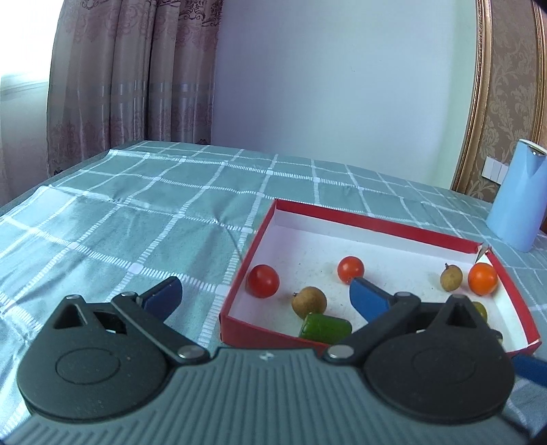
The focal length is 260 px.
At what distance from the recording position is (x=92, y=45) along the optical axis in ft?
1.829

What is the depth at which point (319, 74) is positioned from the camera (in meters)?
0.998

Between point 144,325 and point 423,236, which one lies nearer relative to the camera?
point 144,325

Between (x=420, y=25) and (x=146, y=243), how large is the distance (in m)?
1.269

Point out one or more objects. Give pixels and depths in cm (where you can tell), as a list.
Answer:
- tall light-blue jug [516,199]
- orange fruit [482,279]
- white floor [310,254]: 27.2 cm

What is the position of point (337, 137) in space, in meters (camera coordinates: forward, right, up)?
(1.091, 0.324, 0.360)

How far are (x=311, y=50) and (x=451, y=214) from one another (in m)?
0.926

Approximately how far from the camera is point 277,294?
21.6 cm

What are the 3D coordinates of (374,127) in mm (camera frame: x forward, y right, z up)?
(1008, 480, 394)

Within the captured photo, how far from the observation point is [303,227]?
1.023 ft

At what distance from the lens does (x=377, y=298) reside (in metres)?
0.101

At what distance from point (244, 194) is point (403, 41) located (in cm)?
103.7

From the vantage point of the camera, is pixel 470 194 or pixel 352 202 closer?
pixel 352 202

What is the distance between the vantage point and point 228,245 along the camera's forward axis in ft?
0.887

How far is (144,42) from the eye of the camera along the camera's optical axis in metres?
0.703

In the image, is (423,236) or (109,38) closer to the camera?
(423,236)

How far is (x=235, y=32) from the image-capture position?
102.7 centimetres

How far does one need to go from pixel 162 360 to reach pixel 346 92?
1.167 meters
